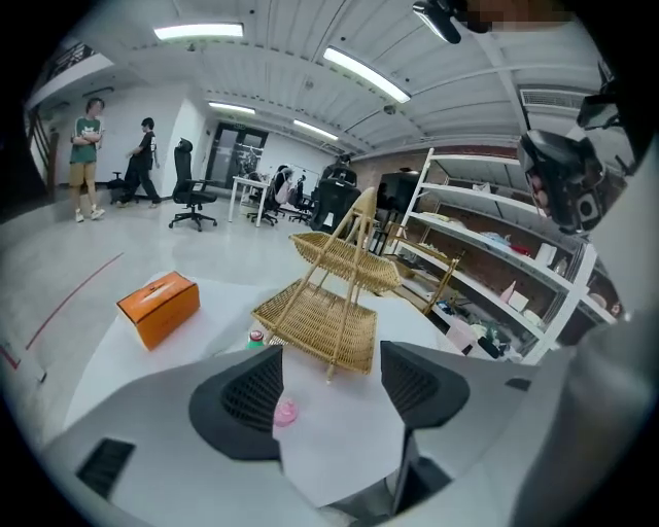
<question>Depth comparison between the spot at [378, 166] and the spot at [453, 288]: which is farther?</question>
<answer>spot at [378, 166]</answer>
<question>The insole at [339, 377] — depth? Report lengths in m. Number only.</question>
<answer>Not in this picture.</answer>
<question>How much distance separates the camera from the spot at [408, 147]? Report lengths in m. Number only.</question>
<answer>2.57</answer>
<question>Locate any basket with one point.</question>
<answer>[318, 323]</answer>
